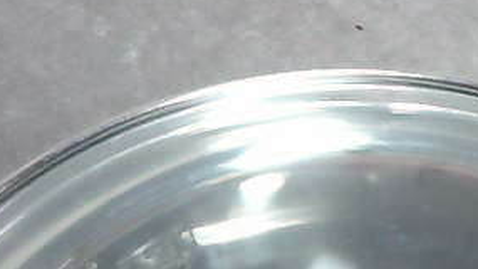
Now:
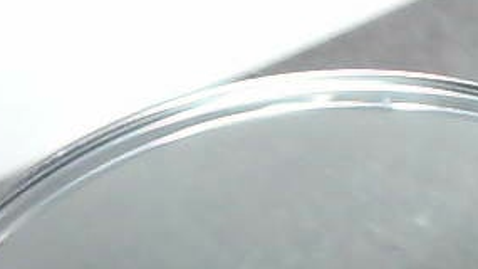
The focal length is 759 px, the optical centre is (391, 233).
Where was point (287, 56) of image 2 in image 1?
out of view
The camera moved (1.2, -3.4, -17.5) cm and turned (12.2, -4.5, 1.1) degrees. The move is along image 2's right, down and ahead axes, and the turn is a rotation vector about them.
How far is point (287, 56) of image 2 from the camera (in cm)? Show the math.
Match in image 1: out of view, so can't triangulate
Depth by eye: about 80.2 cm
